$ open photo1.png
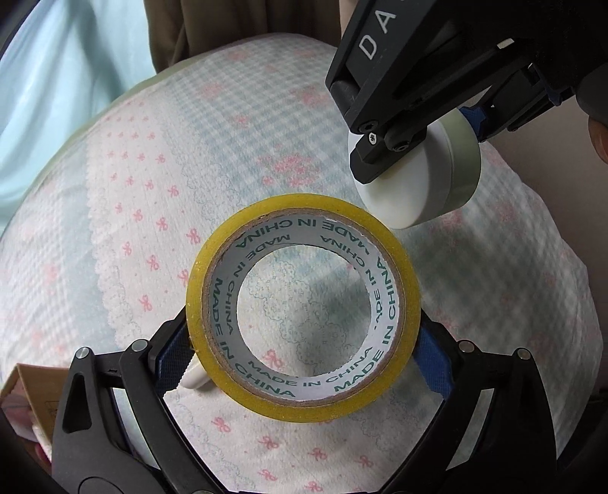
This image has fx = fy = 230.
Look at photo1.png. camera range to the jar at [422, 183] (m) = 0.090
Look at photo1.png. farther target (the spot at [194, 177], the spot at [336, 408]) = spot at [194, 177]
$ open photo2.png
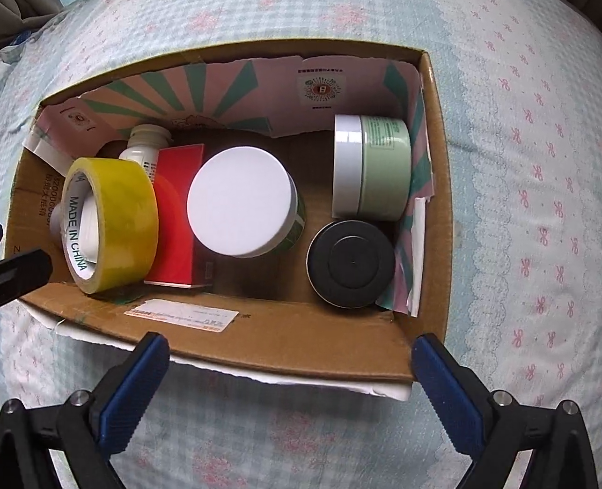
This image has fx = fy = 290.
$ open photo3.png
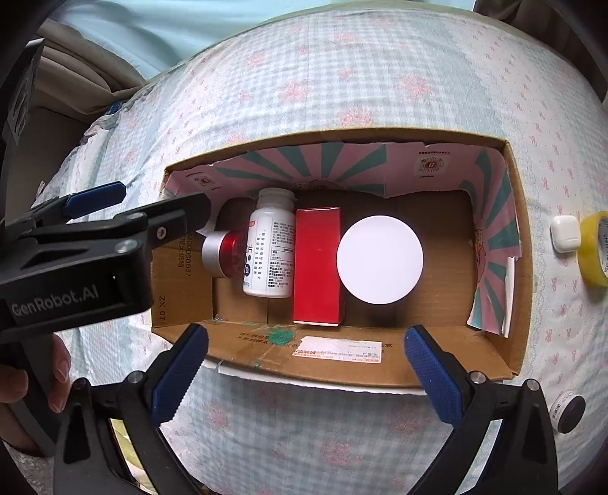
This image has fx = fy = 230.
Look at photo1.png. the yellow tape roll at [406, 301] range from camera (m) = 0.085
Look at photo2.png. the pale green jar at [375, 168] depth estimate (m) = 0.146
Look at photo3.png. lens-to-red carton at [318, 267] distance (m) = 0.201
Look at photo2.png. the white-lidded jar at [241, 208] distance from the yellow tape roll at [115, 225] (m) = 0.078
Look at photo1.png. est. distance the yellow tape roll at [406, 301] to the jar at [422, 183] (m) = 0.050
